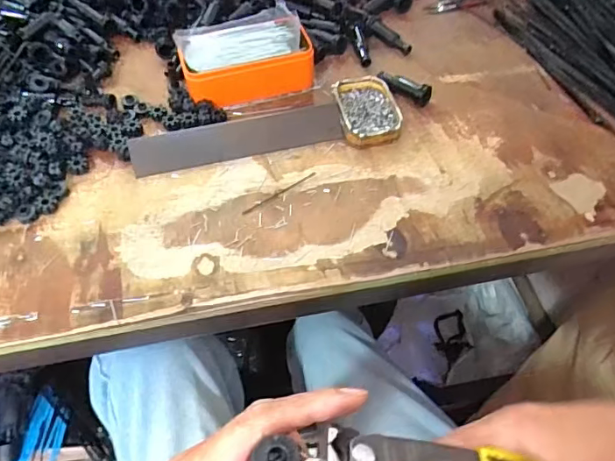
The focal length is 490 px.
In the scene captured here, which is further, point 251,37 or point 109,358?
point 251,37

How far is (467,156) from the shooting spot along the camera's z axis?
50.9 cm

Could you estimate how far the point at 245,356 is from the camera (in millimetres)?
1281

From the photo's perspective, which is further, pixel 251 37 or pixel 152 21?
pixel 152 21

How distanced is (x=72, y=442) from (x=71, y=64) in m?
0.659

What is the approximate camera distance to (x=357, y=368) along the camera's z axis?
1.953 feet

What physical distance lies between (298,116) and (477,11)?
1.035 feet

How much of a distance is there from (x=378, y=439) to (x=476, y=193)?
334mm

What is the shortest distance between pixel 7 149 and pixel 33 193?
7.2cm

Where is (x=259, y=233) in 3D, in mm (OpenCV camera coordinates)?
(-45, 3, 458)

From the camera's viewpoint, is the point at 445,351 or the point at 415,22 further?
the point at 445,351

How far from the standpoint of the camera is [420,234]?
0.454m

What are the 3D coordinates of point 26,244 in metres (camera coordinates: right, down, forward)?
(-0.260, 0.013, 0.451)

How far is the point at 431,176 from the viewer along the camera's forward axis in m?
0.495

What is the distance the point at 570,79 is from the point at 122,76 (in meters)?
0.536

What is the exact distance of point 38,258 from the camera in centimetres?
44.2

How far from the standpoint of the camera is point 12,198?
0.468 m

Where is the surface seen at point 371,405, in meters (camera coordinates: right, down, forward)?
(0.074, 0.203, 0.568)

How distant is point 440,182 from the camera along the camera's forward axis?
48.9 cm

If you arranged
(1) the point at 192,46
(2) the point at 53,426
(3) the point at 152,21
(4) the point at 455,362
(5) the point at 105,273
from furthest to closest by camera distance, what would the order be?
(4) the point at 455,362, (2) the point at 53,426, (3) the point at 152,21, (1) the point at 192,46, (5) the point at 105,273

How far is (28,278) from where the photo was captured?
1.416ft

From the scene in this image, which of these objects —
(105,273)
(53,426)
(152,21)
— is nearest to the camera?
(105,273)

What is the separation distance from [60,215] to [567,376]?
66.4cm
